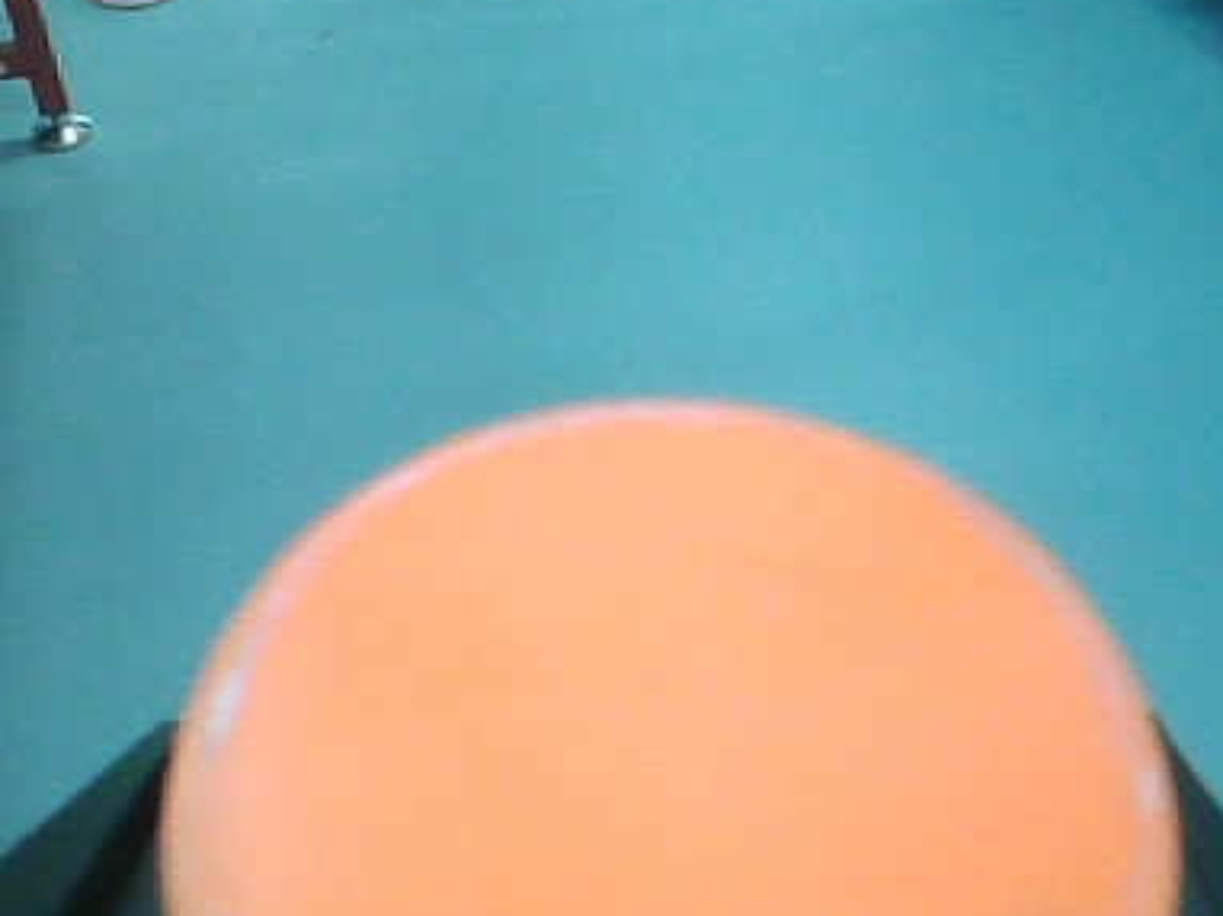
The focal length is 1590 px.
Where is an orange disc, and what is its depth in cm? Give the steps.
Position in the image: (677, 824)
Edge pixels: (168, 805), (1173, 805)
Size in the image = 1173 − 168 = 1005 px
Physical size ≈ 5.3 cm
Distance = focal length × physical size ÷ size in the image = 1590 × 5.3 ÷ 1005 = 8.4 cm
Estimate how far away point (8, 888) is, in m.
0.10
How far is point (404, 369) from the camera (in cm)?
174.9
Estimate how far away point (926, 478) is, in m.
0.10
